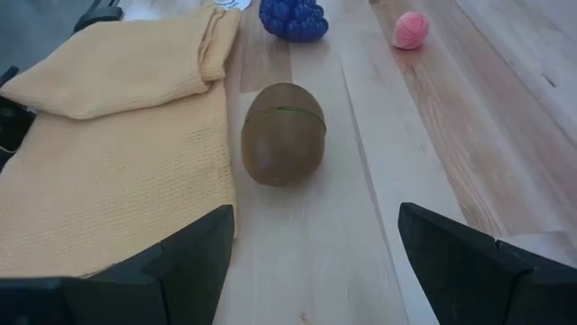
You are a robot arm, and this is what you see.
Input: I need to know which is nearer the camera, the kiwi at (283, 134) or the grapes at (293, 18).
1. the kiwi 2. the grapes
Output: 1
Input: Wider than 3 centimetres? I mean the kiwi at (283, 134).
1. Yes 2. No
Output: 1
